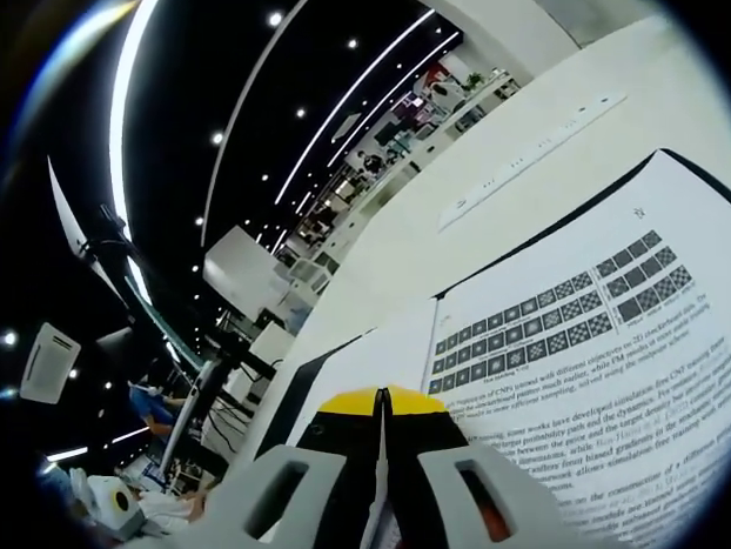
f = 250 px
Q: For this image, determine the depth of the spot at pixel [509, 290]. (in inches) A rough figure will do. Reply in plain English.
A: The distance between the lens and the spot at pixel [509, 290] is 5 in.
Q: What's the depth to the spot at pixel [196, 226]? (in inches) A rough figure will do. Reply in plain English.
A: Seen from the camera, the spot at pixel [196, 226] lies at a depth of 139 in.
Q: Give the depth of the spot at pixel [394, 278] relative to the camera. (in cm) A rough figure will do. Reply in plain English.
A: Relative to the camera, the spot at pixel [394, 278] sits at a depth of 32 cm.
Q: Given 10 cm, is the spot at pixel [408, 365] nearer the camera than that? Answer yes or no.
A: no
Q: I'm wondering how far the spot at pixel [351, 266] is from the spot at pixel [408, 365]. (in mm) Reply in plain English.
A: A straight line from the spot at pixel [408, 365] to the spot at pixel [351, 266] would be 483 mm long.
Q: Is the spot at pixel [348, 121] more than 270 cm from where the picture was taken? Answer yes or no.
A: yes
